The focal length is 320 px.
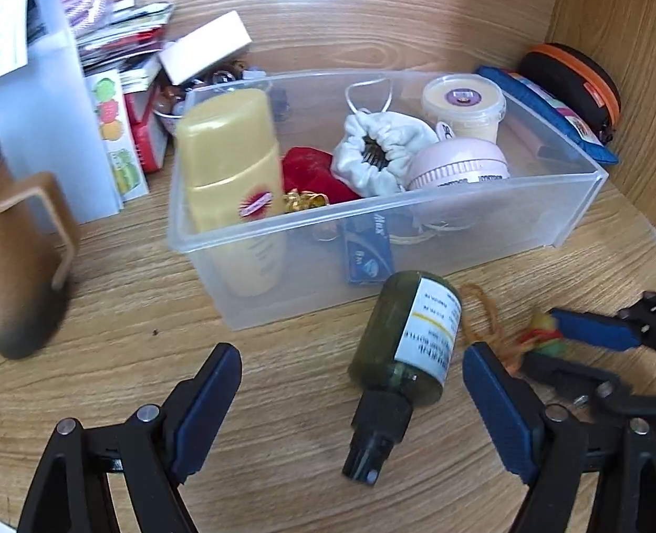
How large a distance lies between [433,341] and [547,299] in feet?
0.397

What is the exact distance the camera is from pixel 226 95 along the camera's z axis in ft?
0.354

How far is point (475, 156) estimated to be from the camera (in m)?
0.145

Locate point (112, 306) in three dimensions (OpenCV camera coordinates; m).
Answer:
(-0.134, 0.025, 0.166)

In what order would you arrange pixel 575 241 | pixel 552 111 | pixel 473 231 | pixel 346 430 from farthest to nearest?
pixel 552 111, pixel 575 241, pixel 473 231, pixel 346 430

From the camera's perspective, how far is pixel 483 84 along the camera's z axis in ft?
0.696

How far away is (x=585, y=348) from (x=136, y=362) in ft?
0.888

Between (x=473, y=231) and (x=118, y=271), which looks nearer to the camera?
(x=473, y=231)

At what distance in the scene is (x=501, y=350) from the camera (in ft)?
0.515

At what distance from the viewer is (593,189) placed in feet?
0.525

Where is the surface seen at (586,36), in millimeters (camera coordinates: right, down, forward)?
(345, -317, 244)

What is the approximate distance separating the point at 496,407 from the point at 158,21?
0.276 m

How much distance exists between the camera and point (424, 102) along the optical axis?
0.715 ft

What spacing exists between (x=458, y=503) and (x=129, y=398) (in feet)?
0.548

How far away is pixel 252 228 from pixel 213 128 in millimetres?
37

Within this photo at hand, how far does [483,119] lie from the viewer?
0.642 ft

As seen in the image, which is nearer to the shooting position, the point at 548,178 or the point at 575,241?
the point at 548,178

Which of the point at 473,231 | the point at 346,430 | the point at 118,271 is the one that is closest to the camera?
the point at 346,430

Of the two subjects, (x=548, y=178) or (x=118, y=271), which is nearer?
(x=548, y=178)

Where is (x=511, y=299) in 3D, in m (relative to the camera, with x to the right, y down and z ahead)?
(0.116, 0.022, 0.181)

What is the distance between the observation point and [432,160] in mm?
154

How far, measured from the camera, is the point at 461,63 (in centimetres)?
33.9

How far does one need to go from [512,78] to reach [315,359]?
39.6cm
